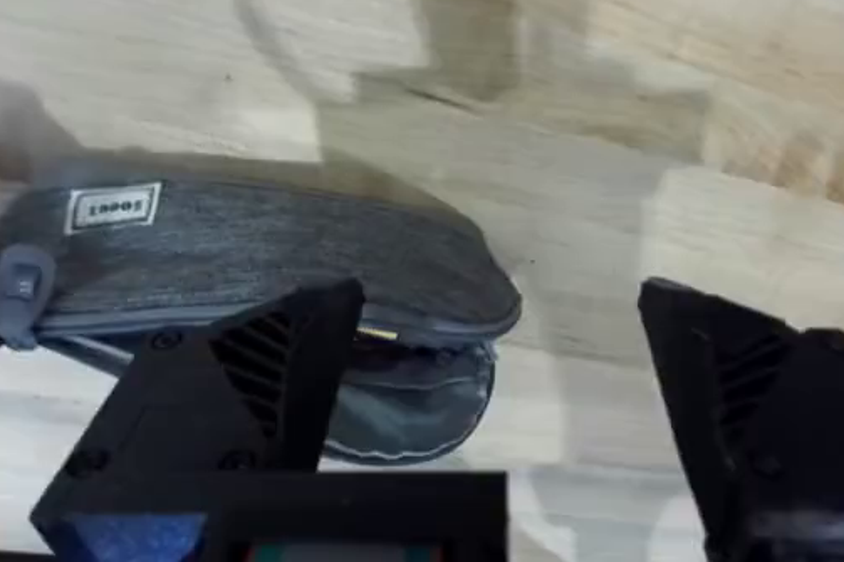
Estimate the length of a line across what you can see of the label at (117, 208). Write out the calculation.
Physical size ≈ 3.7 cm
Opposite edges: (67, 212), (156, 205)
Apparent size = √((156 - 67)² + (212 - 205)²) = 89 px
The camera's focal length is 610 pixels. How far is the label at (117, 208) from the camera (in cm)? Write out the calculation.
Depth = focal length × physical size / apparent size = 610 × 3.7 / 89 = 25.4 cm
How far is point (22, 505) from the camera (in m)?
0.397
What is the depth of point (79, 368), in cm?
34.7
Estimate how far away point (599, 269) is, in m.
0.344
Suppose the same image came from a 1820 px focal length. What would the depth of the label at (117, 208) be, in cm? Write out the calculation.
Depth = focal length × physical size / apparent size = 1820 × 3.7 / 89 = 75.7 cm
